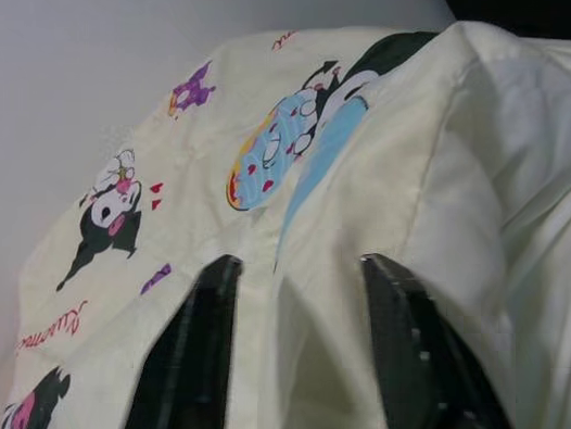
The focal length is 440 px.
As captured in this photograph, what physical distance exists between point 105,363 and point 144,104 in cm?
56.9

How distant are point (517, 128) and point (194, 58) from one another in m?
0.78

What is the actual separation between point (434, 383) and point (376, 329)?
0.108 ft

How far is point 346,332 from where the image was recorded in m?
0.12

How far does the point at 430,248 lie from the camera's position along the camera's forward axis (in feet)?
0.41

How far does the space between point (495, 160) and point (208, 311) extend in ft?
0.40

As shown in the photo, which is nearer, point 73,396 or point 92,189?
point 73,396

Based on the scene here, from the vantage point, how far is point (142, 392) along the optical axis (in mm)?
73

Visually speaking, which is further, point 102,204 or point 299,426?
point 102,204

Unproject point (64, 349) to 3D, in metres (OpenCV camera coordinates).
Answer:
(-0.281, 0.171, 0.561)

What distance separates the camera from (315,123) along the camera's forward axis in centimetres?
46.1

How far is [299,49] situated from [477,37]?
462 mm

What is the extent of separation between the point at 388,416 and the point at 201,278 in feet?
0.16

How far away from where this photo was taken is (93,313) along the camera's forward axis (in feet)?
1.86

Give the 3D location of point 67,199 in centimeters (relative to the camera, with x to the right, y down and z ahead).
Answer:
(-39.4, -2.7, 79.7)

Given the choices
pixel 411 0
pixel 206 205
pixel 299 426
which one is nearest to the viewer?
pixel 299 426

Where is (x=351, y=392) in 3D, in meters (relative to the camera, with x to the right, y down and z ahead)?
(0.016, 0.044, 0.111)

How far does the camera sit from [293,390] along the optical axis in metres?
0.12

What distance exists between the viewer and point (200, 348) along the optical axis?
7.9 cm

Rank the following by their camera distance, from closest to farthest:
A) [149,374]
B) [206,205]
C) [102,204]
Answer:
[149,374], [206,205], [102,204]

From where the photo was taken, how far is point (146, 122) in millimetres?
811

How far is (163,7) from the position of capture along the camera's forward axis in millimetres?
795

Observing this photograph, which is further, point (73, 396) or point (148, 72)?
point (148, 72)
